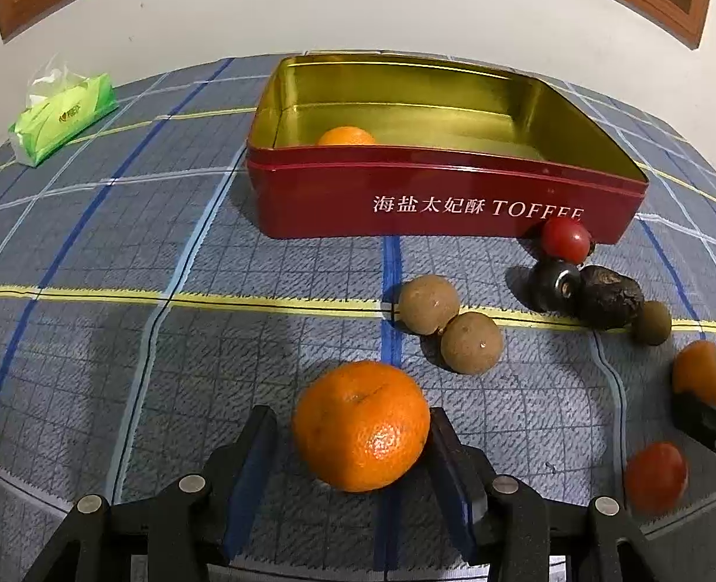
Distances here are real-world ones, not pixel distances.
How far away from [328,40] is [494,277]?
583 mm

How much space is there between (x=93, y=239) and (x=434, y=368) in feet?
0.709

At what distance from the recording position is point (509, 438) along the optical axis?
121 mm

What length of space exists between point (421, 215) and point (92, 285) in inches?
7.23

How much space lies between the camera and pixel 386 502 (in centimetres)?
10.7

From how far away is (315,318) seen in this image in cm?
15.3

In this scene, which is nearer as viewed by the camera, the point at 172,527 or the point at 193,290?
the point at 172,527

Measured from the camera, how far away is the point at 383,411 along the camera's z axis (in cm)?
9.5

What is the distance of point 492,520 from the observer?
0.209 feet

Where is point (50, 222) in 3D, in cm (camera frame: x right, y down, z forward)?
(-23.7, -6.0, 20.1)

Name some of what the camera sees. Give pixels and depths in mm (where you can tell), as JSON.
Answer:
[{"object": "shiny red tomato", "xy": [567, 239], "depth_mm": 165}, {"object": "blue checked tablecloth", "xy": [53, 335], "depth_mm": 141}, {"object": "green tissue pack", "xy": [62, 121]}, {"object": "wrinkled dark brown fruit", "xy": [610, 298], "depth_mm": 138}, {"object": "small brown longan", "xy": [653, 323], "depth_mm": 138}, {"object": "glossy black round fruit", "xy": [557, 283], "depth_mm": 147}]

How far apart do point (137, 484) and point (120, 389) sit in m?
0.043

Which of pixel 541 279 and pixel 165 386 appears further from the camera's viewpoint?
pixel 541 279

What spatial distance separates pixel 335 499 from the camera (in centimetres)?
10.7

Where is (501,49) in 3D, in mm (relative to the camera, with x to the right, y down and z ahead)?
(273, -465, 534)

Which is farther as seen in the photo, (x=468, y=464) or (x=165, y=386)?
(x=165, y=386)

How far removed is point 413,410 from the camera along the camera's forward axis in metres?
0.099

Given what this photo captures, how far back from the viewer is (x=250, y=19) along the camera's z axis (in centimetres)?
48.4
